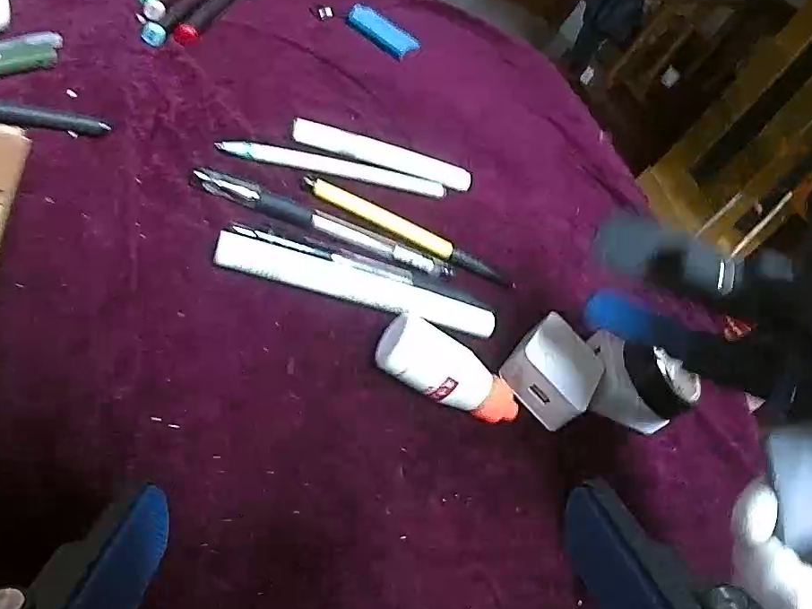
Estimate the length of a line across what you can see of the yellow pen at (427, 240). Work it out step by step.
Actual size: about 13.2 cm
Edges: (303, 180), (506, 279)
Size in pixels = sqrt((506 - 303)^2 + (279 - 180)^2) = 226 px
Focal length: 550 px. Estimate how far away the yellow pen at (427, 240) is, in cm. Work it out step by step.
Distance from the camera = focal length * actual size / size in pixels = 550 * 13.2 / 226 = 32.1 cm
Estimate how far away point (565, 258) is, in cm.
38.9
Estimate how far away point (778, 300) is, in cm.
11.8
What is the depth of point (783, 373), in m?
0.178
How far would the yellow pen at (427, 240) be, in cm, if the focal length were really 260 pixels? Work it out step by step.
Distance from the camera = focal length * actual size / size in pixels = 260 * 13.2 / 226 = 15.2 cm
